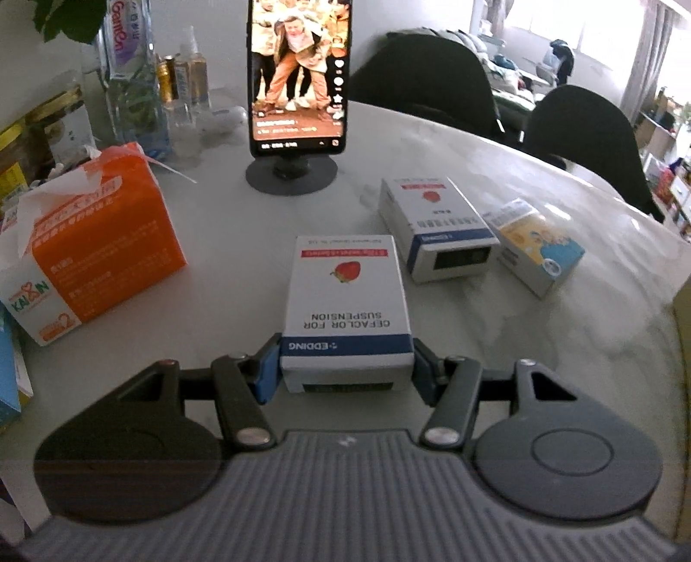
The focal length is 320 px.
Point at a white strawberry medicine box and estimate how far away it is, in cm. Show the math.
Location: (346, 338)
Edge pixels: (286, 314), (407, 312)
Size in pixels = √((407 - 286)² + (314 - 312)²) = 121 px
Real size ≈ 4.9 cm
Depth = focal length · real size / size in pixels = 320 · 4.9 / 121 = 13.0 cm
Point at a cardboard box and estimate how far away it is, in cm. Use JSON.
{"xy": [440, 233], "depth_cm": 18.8}
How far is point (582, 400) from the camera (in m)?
0.06
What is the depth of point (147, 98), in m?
0.24
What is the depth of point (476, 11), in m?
2.39
